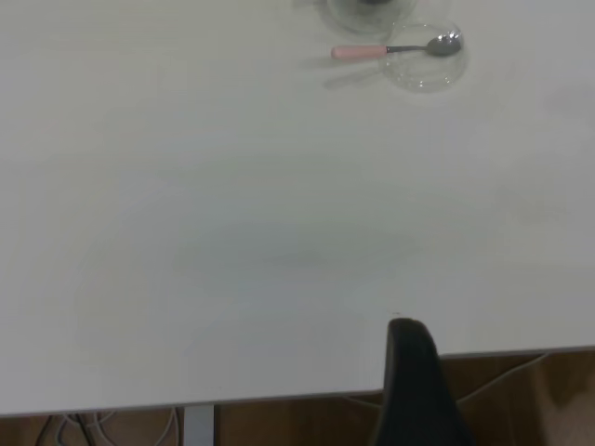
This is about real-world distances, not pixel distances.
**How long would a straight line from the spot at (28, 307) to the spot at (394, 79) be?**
0.395 m.

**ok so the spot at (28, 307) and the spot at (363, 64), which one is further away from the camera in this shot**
The spot at (363, 64).

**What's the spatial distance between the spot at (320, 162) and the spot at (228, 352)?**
0.194 m.

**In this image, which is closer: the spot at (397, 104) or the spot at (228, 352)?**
The spot at (228, 352).

